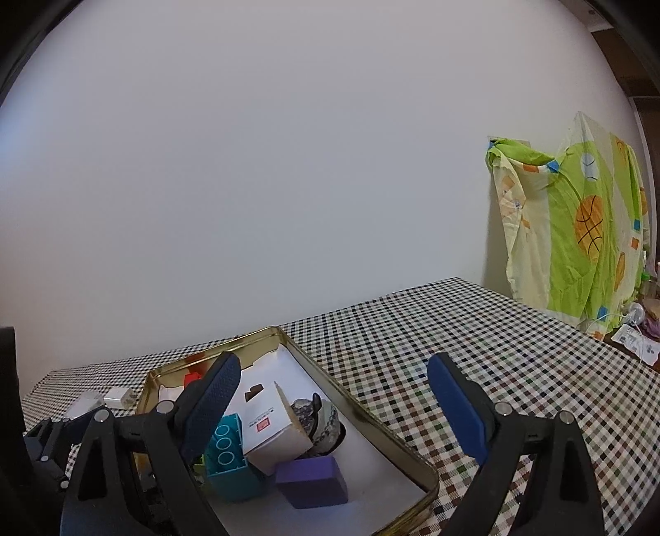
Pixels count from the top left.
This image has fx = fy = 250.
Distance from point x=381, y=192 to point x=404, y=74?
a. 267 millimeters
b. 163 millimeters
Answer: a
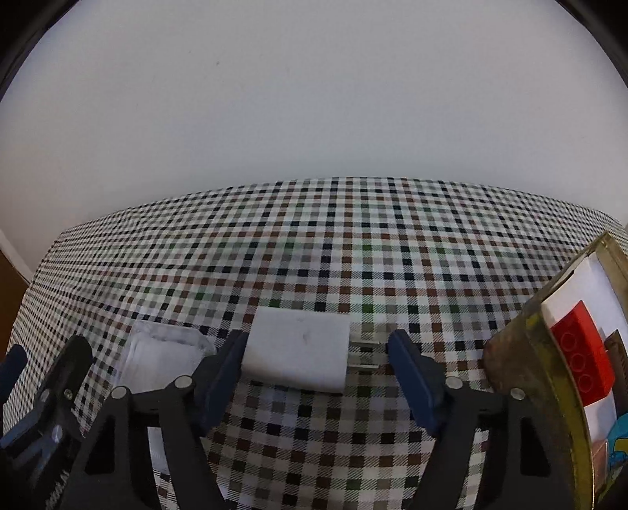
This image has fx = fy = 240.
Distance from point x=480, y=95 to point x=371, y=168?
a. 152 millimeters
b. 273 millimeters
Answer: a
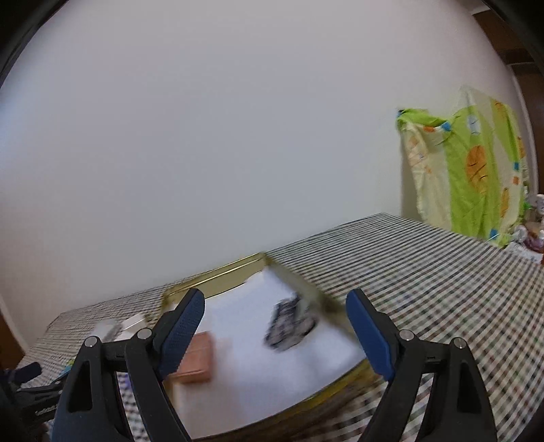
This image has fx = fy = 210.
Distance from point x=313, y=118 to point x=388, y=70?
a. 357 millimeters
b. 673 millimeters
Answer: a
